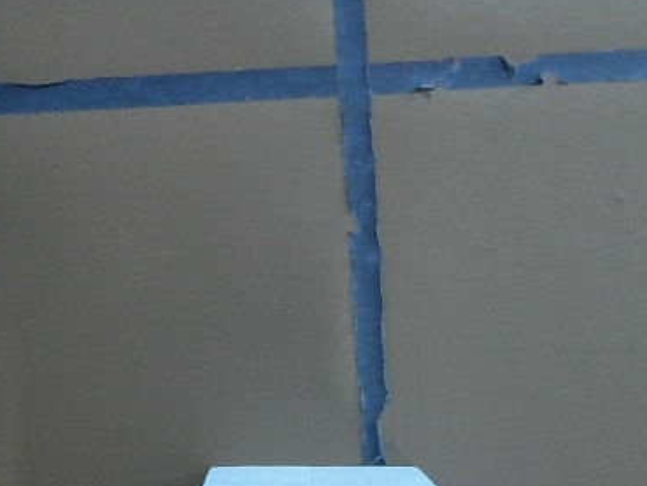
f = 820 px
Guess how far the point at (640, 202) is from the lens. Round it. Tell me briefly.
Around 0.26 meters.
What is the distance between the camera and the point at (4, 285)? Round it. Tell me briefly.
Roughly 0.24 meters.
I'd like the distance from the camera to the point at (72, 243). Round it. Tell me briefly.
Somewhere near 0.24 meters.
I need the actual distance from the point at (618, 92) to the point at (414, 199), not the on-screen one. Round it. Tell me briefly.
About 0.07 meters, straight-line.
